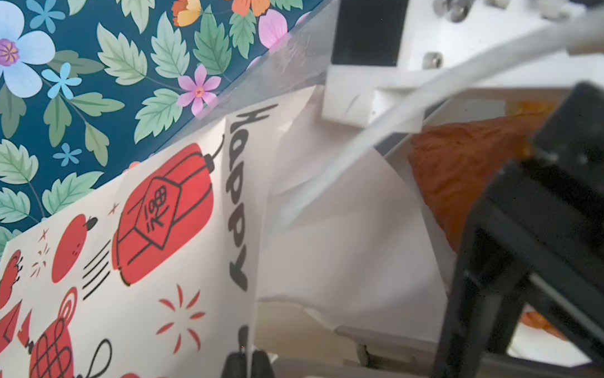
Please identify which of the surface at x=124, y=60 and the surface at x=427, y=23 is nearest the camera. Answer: surface at x=427, y=23
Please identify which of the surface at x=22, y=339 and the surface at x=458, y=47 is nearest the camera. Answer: surface at x=458, y=47
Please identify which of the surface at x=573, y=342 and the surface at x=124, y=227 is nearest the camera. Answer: surface at x=573, y=342
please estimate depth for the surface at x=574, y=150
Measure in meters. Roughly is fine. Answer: 0.07
